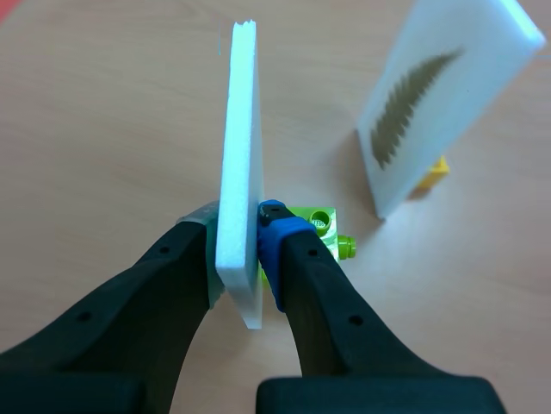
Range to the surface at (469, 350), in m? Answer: about 0.174 m
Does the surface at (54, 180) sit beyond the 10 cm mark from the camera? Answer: yep
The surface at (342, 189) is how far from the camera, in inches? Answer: about 8.1 in
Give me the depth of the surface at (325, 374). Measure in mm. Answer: about 64 mm
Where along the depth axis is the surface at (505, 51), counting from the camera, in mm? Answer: about 97 mm
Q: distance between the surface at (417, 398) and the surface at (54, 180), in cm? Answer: about 20.7 cm
